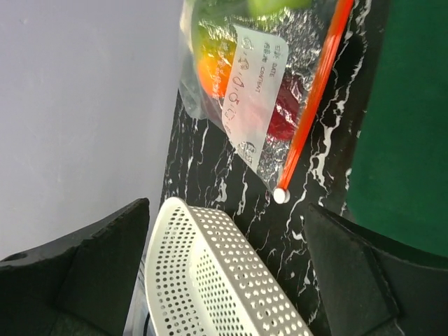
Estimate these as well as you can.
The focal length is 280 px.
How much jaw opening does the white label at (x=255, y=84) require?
Probably around 0.054 m.
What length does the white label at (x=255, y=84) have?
Maybe 0.123 m.
